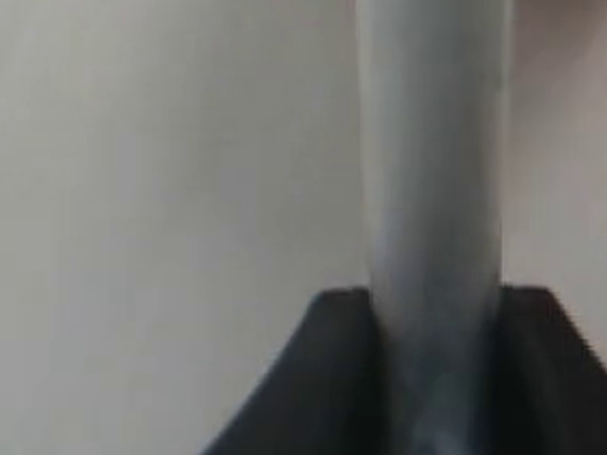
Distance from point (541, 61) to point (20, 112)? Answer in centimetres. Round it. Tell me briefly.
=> Going straight from point (20, 112) to point (541, 61) covers 23 centimetres.
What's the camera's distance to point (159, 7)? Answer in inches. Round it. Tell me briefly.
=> The estimated depth of point (159, 7) from the camera is 15 inches.
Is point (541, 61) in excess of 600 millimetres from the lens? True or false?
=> False.
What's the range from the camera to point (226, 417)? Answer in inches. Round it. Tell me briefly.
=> Looking through the camera, point (226, 417) is about 15 inches away.
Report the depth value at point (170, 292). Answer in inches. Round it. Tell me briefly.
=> Point (170, 292) lies at roughly 16 inches from the camera.
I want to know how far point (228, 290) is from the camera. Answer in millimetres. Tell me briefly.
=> The distance between the lens and point (228, 290) is 383 millimetres.
